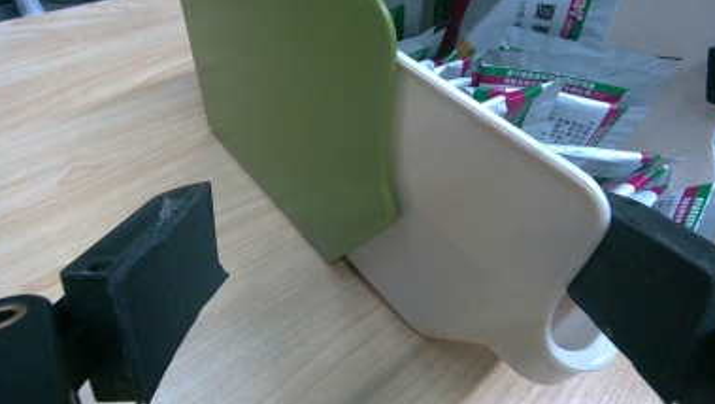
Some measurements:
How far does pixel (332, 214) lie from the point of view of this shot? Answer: 16.2 cm
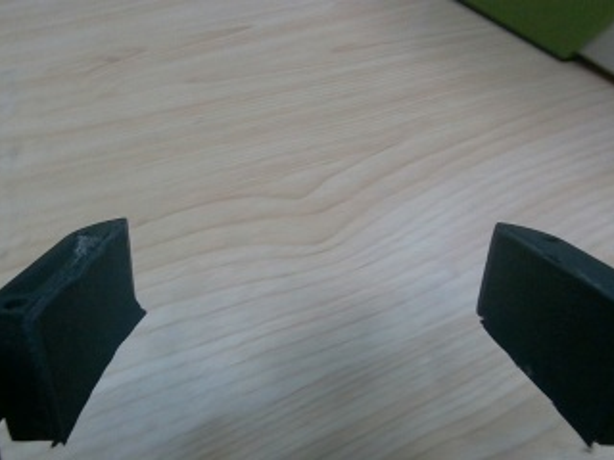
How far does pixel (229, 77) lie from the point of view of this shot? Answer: 23.7 cm
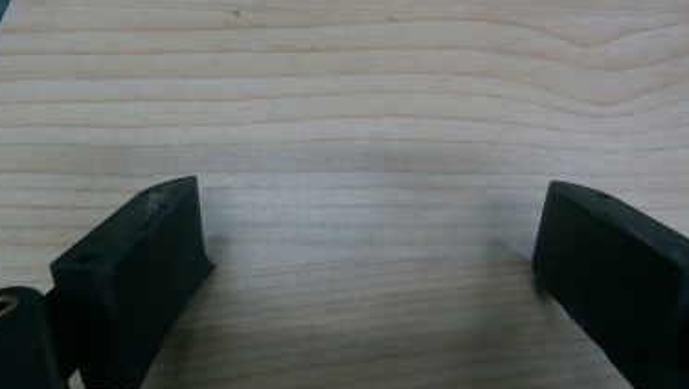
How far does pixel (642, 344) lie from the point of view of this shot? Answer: 6.4 cm
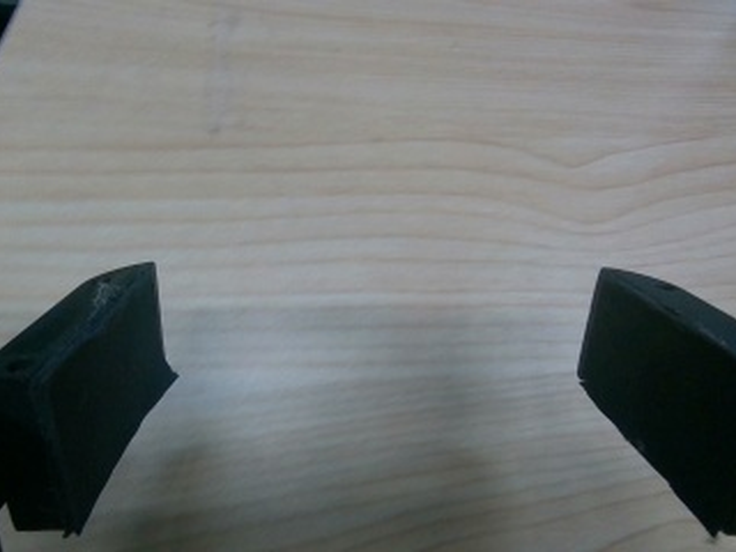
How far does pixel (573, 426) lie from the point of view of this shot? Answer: 12.3 cm
